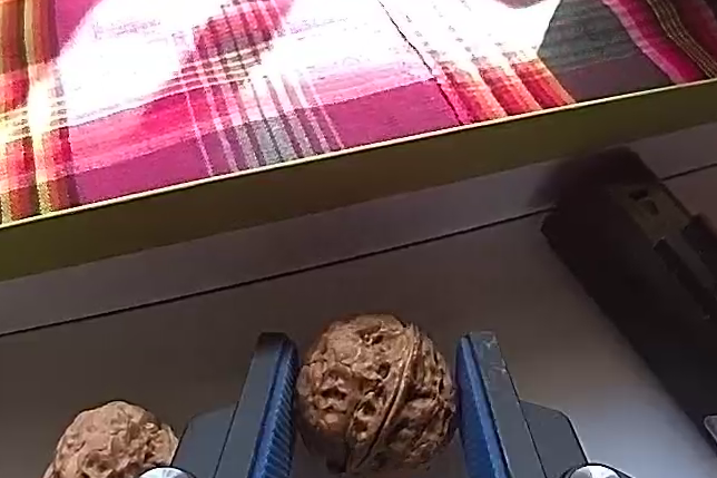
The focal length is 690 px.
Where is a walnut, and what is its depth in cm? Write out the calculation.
Location: (376, 388)
Opposite edges: (376, 314), (376, 476)
Size in the image = 476 - 314 = 162 px
Physical size ≈ 2.7 cm
Depth = focal length · physical size / size in the image = 690 · 2.7 / 162 = 11.5 cm
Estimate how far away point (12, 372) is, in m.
0.121
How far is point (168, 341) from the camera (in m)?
0.129
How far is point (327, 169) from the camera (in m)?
0.119
